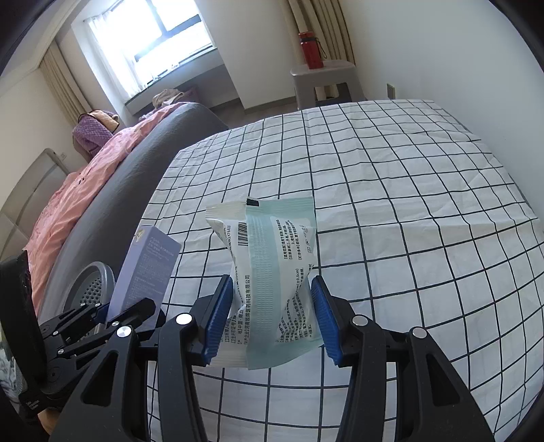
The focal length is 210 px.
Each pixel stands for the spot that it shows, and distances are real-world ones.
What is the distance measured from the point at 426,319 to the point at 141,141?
1019 millimetres

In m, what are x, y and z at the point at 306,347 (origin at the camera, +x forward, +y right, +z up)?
(0.107, 0.020, -0.070)

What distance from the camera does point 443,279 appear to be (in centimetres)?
14.7

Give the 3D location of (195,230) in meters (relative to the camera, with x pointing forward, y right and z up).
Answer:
(0.298, -0.115, -0.003)

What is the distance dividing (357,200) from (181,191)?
12.38 inches

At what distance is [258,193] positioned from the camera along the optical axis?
0.982ft

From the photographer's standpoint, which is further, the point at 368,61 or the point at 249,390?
the point at 368,61

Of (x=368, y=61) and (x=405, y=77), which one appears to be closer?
(x=405, y=77)

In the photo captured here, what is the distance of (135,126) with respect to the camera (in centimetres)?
85.3

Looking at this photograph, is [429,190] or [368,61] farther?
[368,61]

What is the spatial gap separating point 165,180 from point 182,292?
0.936 feet

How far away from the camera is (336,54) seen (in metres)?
1.112

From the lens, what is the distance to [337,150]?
1.021ft

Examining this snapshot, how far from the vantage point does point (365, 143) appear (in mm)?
301

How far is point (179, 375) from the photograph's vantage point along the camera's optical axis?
0.046 metres

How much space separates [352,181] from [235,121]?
1803 mm

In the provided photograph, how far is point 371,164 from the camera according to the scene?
0.878 ft

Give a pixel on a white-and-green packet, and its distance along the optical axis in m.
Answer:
(269, 272), 0.105 m
